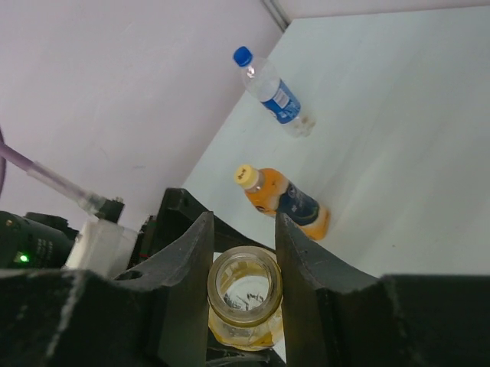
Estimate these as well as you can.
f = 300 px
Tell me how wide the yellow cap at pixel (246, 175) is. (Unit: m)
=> 0.031
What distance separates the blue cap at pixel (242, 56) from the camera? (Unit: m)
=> 0.504
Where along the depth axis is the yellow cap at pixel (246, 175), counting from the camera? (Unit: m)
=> 0.391
